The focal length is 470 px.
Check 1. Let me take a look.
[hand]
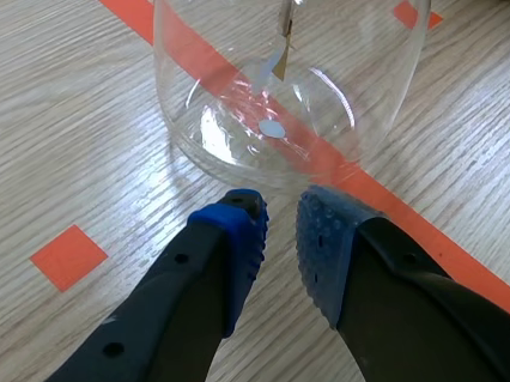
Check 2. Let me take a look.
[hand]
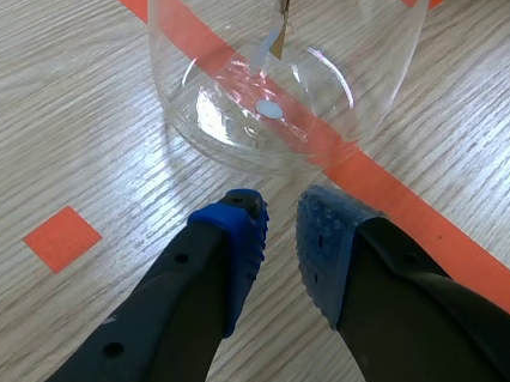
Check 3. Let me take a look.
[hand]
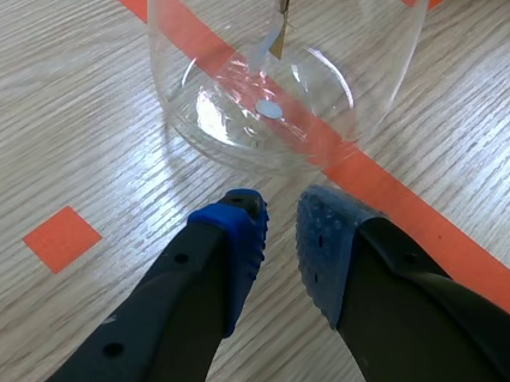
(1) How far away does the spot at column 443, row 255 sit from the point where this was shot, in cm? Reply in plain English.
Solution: The spot at column 443, row 255 appears at a camera distance of 17.2 centimeters.
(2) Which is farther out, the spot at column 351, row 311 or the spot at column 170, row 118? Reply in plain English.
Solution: Of the two, the spot at column 351, row 311 and the spot at column 170, row 118, the farther is the spot at column 170, row 118.
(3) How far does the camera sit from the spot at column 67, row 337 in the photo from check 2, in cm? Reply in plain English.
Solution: Relative to the camera, the spot at column 67, row 337 in the photo from check 2 sits at a depth of 14.9 centimeters.
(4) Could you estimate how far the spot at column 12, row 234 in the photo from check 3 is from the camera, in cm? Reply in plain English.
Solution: Measured from the camera, the spot at column 12, row 234 in the photo from check 3 is 16.6 centimeters away.
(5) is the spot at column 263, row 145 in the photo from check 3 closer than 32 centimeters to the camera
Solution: Yes
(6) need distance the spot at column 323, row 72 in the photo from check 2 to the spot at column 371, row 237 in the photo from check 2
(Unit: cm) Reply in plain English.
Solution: The spot at column 371, row 237 in the photo from check 2 lies at a distance from the spot at column 323, row 72 in the photo from check 2 of about 13.5 centimeters.
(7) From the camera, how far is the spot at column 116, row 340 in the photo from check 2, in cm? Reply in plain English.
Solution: The camera's distance to the spot at column 116, row 340 in the photo from check 2 comes out to 6.7 centimeters.
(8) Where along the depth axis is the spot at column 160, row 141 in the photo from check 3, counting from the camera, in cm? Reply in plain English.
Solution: The estimated depth of the spot at column 160, row 141 in the photo from check 3 from the camera is 19.1 centimeters.
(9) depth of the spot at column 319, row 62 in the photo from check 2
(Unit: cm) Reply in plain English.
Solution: The spot at column 319, row 62 in the photo from check 2 lies at roughly 21.8 centimeters from the camera.
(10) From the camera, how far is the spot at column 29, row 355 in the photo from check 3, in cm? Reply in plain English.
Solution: The spot at column 29, row 355 in the photo from check 3 lies at roughly 14.5 centimeters from the camera.
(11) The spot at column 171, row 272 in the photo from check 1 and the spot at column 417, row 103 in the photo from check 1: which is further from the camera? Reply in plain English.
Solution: Looking at the spot at column 171, row 272 in the photo from check 1 and the spot at column 417, row 103 in the photo from check 1, the one further back is the spot at column 417, row 103 in the photo from check 1.
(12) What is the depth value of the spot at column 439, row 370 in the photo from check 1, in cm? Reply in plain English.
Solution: Looking through the camera, the spot at column 439, row 370 in the photo from check 1 is about 7.3 centimeters away.
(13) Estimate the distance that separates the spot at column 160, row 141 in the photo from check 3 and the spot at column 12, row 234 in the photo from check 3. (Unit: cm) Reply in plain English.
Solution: The Euclidean distance from the spot at column 160, row 141 in the photo from check 3 to the spot at column 12, row 234 in the photo from check 3 measures 6.5 centimeters.
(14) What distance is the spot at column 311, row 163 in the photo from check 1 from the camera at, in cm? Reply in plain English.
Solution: Judging by eye, the spot at column 311, row 163 in the photo from check 1 is 19.7 centimeters from the camera.
